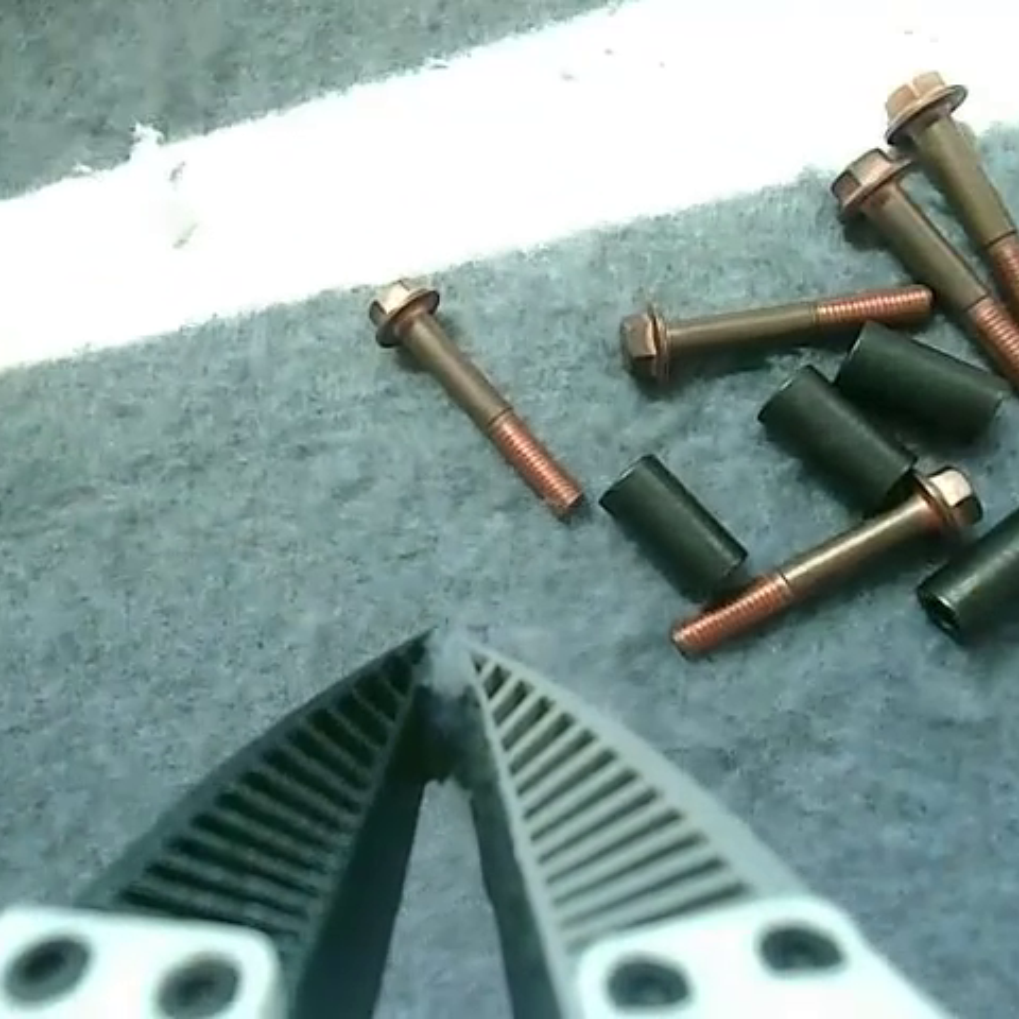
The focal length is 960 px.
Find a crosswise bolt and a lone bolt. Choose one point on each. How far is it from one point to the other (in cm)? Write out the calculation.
Crosswise bolt: at (775, 327), depth ≈ 23.7 cm
Lone bolt: at (476, 395), depth ≈ 24.5 cm
Offset across the image ≈ 7.5 cm
Depth offset = 24.5 - 23.7 = 0.8 cm
Straight-line distance = √(offset across the image² + depth offset²) = √(7.5² + 0.8²) = 7.5 cm
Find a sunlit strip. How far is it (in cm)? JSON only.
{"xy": [438, 190], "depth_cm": 26.7}
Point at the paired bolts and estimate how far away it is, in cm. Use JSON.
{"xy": [956, 277], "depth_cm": 23.1}
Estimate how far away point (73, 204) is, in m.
0.286
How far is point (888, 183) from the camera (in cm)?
23.3
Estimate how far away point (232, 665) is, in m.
0.252
